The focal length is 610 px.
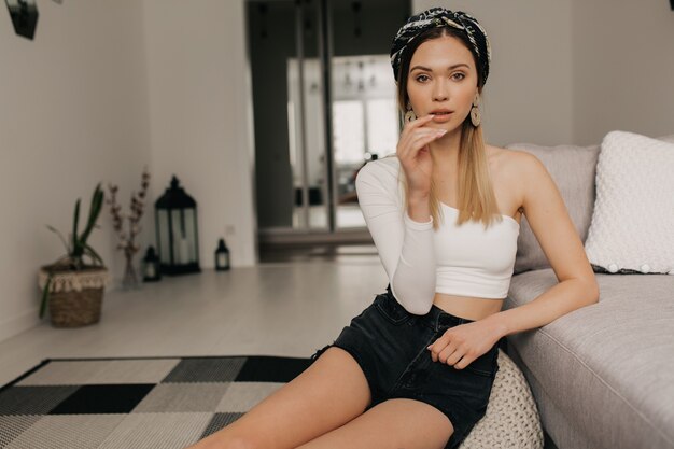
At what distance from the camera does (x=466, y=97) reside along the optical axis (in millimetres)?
1217

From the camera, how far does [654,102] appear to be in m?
3.14

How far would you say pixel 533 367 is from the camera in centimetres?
130

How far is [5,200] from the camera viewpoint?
302cm

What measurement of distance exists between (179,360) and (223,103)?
309cm

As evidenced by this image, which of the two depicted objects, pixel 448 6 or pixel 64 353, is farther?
pixel 448 6

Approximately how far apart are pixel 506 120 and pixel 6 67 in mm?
3642

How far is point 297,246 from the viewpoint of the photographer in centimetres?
696

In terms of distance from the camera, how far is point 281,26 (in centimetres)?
735

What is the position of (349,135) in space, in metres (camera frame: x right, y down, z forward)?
(0.16, -1.15, 7.79)

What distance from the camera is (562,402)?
116 centimetres

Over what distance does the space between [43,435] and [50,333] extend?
141 cm

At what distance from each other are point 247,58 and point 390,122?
306cm

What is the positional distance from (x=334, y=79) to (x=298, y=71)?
1.59ft

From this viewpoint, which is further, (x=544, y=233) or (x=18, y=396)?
(x=18, y=396)

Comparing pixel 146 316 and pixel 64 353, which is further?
pixel 146 316

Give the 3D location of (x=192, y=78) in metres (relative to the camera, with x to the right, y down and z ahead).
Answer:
(-1.22, -1.23, 5.12)

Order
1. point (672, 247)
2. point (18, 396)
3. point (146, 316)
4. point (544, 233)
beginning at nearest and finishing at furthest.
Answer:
point (544, 233), point (672, 247), point (18, 396), point (146, 316)

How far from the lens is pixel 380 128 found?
25.8 feet

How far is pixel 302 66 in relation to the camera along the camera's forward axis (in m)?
7.07

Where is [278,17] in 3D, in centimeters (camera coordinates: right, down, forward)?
(-71, -251, 738)

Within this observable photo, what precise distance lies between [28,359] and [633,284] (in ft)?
7.75

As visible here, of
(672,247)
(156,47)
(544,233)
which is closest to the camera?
(544,233)
